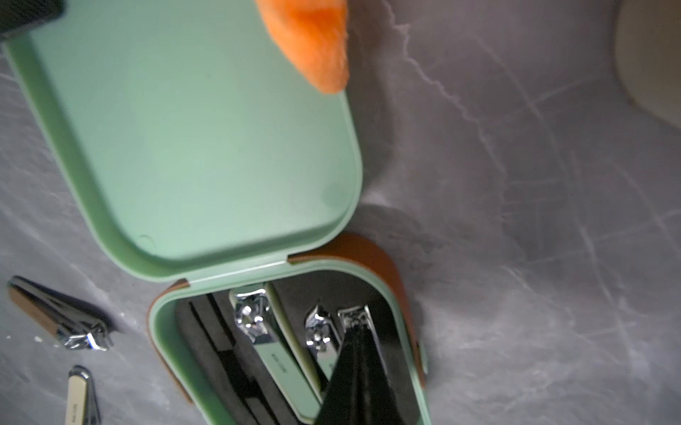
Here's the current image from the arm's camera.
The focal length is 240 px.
When the mint green case at (162,331) and the point at (408,57) are compared by distance to the camera, the closer is the point at (408,57).
The distance between the lens and the clipper at (324,331) is 0.095 m.
The image puts the point at (469,143) at a depth of 0.070 m.
